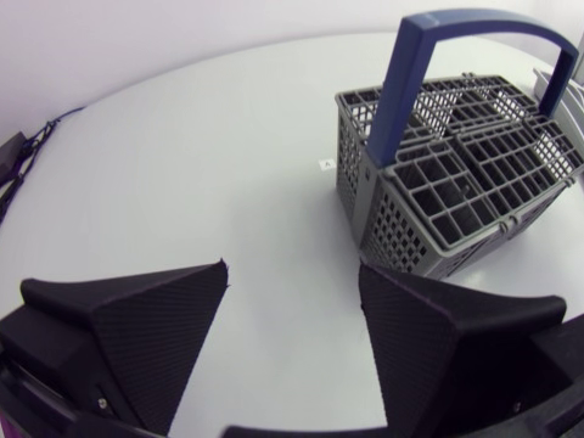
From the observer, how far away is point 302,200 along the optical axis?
0.296 metres

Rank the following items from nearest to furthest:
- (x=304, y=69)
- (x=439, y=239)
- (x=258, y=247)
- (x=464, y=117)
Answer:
(x=439, y=239)
(x=464, y=117)
(x=258, y=247)
(x=304, y=69)

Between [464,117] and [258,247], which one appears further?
[258,247]

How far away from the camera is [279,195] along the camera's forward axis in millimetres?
302

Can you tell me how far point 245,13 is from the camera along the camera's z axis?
0.445 meters

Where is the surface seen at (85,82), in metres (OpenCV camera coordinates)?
(-0.482, -0.298, 0.442)

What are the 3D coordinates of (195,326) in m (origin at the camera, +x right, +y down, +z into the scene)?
(-0.032, 0.036, 0.083)

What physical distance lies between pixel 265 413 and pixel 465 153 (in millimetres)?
257

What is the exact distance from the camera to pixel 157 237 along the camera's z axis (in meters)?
0.287

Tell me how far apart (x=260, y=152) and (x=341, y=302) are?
0.672 ft

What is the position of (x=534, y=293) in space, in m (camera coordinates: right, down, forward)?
(0.261, 0.089, 0.206)

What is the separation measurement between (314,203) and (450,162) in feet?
0.515

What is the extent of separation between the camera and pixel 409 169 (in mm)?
159

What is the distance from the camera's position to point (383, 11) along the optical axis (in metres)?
0.489

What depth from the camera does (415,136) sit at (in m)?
0.169

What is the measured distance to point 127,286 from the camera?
0.193 ft

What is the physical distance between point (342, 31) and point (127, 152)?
526 millimetres

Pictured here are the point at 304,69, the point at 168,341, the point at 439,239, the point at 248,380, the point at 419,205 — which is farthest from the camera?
the point at 304,69

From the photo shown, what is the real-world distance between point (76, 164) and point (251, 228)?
372mm

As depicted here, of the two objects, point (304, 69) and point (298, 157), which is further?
point (304, 69)

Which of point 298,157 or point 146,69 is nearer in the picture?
point 298,157

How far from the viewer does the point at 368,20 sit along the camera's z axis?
507 millimetres

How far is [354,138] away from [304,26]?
1.565 feet
